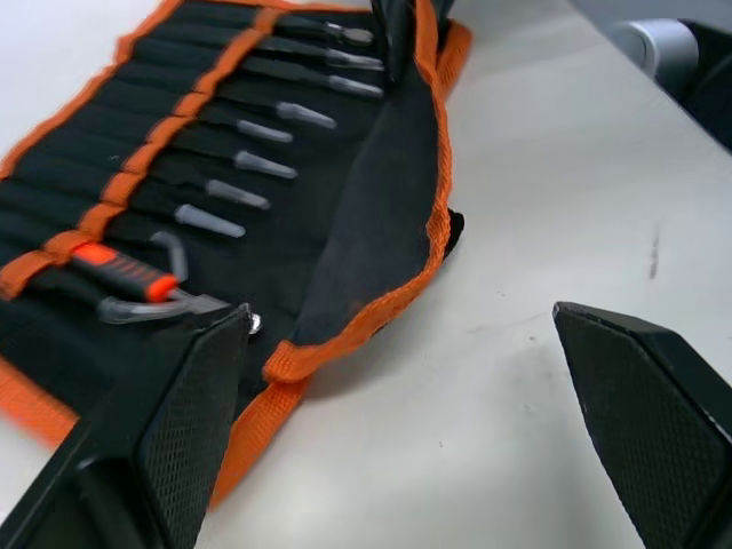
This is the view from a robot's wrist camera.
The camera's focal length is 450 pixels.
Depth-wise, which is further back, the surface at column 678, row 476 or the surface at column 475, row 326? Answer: the surface at column 475, row 326
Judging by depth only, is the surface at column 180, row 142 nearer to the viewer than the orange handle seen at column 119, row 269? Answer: no
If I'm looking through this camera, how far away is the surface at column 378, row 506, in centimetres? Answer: ~10.1 centimetres
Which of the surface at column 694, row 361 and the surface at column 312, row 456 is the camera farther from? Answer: the surface at column 312, row 456
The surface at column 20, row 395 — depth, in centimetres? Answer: ~12.1 centimetres
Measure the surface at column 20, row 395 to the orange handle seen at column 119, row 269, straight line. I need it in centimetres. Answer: ~4.3 centimetres
